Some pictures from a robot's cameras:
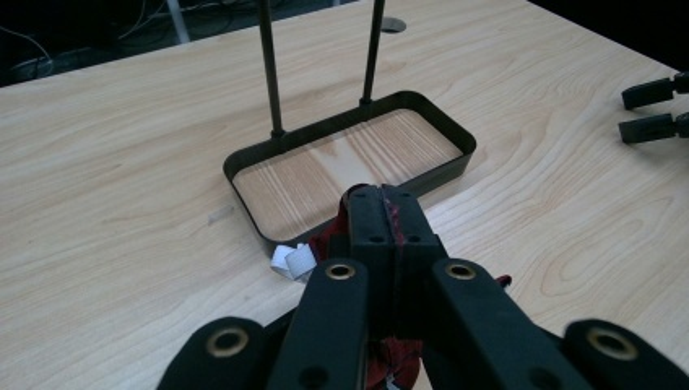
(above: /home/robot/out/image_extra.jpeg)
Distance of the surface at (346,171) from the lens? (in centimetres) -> 30.2 cm
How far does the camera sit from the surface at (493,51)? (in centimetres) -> 45.9 cm
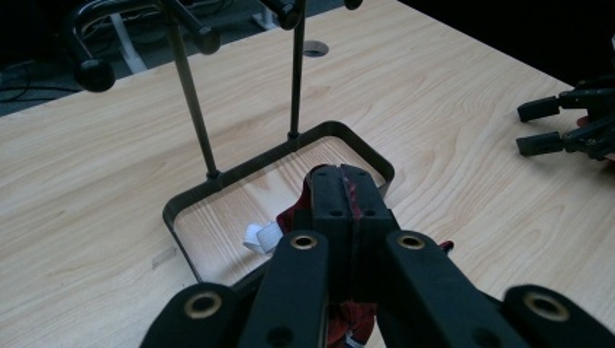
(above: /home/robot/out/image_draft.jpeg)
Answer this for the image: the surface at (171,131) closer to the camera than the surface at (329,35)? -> yes
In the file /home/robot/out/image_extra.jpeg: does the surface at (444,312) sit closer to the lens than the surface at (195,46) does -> yes
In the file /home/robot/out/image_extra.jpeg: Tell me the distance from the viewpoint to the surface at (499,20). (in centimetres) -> 51.5 cm
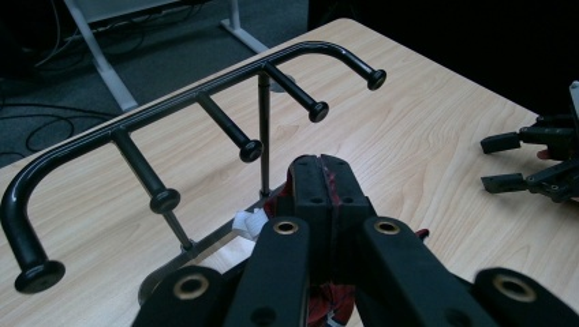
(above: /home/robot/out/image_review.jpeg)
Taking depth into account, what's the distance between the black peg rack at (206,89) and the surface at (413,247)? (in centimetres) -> 13.2 cm
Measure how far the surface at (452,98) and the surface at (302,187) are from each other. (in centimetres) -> 45.8 cm
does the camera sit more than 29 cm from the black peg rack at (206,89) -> no
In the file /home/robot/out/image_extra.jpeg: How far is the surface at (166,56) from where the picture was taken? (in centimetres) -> 41.8 cm
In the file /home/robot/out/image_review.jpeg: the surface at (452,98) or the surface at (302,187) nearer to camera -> the surface at (302,187)
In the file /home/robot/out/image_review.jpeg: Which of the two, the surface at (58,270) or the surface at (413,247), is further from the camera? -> the surface at (58,270)
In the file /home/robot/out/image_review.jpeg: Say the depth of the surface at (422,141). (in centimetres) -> 40.1 cm
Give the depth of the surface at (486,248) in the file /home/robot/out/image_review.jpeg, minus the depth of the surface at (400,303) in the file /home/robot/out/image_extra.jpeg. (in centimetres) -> 22.6 cm
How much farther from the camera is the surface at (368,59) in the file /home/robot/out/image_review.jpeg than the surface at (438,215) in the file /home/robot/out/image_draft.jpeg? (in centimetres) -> 20.9 cm
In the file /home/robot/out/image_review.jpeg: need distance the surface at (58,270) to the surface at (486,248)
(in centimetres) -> 35.8 cm
